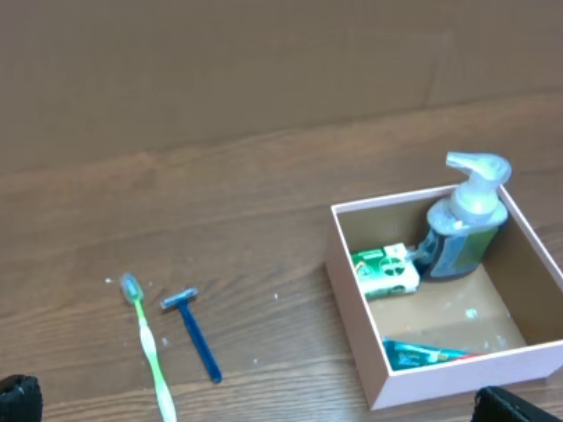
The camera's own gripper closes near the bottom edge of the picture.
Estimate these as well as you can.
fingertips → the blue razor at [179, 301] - 17.2 inches
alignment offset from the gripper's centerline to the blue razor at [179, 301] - left 3.4 inches, then down 8.6 inches
